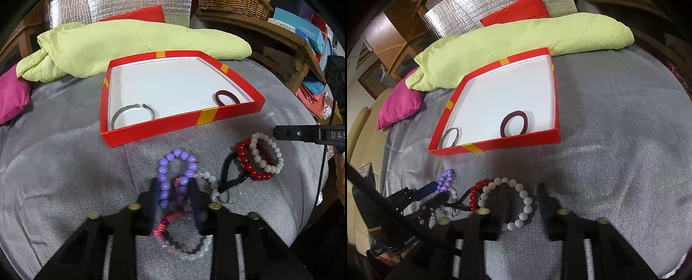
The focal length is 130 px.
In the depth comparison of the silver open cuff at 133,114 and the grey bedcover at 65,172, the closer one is the grey bedcover.
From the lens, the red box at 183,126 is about 171 millimetres away.
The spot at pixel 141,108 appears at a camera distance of 192 millimetres.
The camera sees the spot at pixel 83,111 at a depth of 200 millimetres.
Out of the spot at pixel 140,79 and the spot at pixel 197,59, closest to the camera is the spot at pixel 140,79.
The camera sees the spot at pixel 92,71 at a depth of 275 millimetres.
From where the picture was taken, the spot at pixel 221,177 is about 137 millimetres away.
